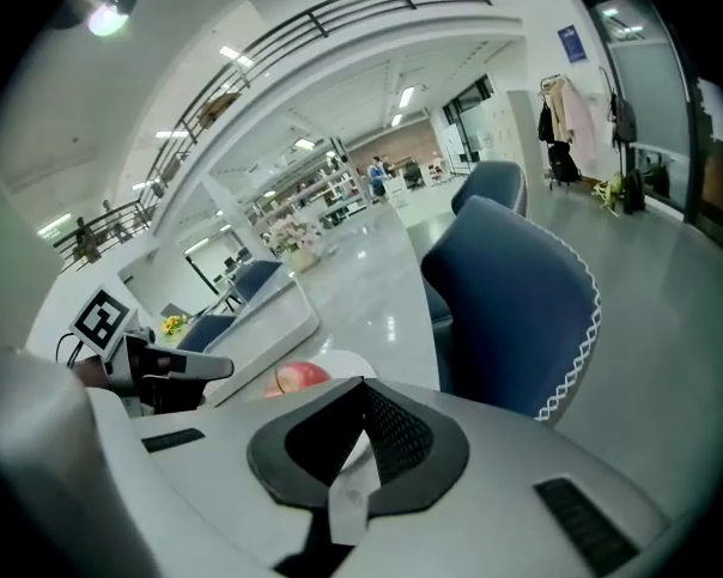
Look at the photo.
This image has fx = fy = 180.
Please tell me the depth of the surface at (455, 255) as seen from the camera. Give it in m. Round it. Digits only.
0.32
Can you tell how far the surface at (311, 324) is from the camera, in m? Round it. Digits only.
0.32
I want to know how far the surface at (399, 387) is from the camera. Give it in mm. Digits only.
90
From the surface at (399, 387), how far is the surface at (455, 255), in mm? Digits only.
302
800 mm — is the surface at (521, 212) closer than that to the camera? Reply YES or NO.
YES
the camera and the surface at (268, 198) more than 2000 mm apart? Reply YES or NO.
YES
